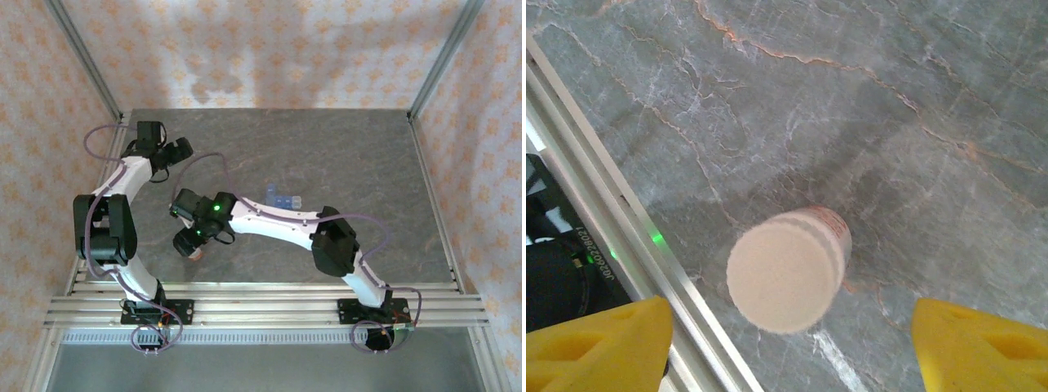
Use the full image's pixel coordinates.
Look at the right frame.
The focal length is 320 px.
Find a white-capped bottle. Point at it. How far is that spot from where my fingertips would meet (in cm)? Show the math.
Where the fingertips would meet: pixel (791, 313), depth: about 9.3 cm
White-capped bottle: pixel (784, 273), depth: about 11.3 cm
Forward = object depth - fingertip depth = 11.3 - 9.3 = 2.0 cm
Right of the fingertips: about -0.3 cm
Down from the fingertips: about -0.7 cm
Straight-line distance = sqrt(forward^2 + right^2 + down^2) = sqrt(2.0^2 + (-0.3)^2 + (-0.7)^2) = 2.1 cm
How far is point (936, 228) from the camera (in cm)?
17.7
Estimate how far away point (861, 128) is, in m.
0.186
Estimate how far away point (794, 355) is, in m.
0.198
